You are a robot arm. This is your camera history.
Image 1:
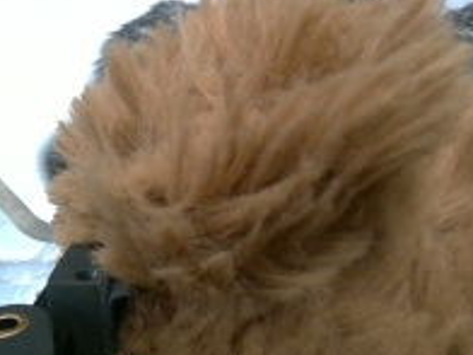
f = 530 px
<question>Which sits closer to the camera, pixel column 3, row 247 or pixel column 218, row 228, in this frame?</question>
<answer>Pixel column 218, row 228 is in front.</answer>
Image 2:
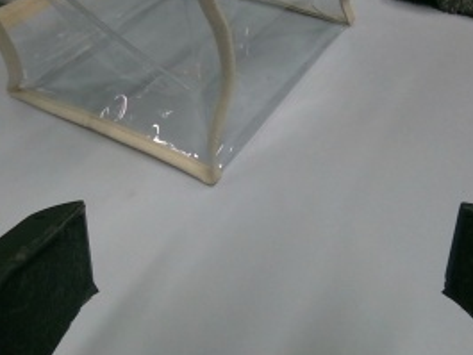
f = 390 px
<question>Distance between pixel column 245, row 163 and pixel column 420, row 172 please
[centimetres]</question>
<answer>12.2 cm or so.</answer>
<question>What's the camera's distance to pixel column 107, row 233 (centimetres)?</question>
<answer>24.0 cm, roughly.</answer>
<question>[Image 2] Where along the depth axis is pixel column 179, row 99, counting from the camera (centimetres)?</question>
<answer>About 32.4 cm from the camera.</answer>
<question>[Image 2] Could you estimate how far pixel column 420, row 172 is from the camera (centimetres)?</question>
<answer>Roughly 27.0 cm.</answer>
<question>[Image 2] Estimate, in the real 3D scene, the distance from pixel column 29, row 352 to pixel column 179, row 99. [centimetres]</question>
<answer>It comes to 27.5 cm.</answer>
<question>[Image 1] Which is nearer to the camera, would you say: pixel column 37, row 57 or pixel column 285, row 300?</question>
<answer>Pixel column 285, row 300 is closest.</answer>
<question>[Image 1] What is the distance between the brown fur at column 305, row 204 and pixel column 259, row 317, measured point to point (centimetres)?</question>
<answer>Looks like 1.7 cm.</answer>
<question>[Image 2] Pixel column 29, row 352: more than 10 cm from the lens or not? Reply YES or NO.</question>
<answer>NO</answer>
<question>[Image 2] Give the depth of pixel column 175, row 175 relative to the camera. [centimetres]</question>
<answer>27.1 cm or so.</answer>
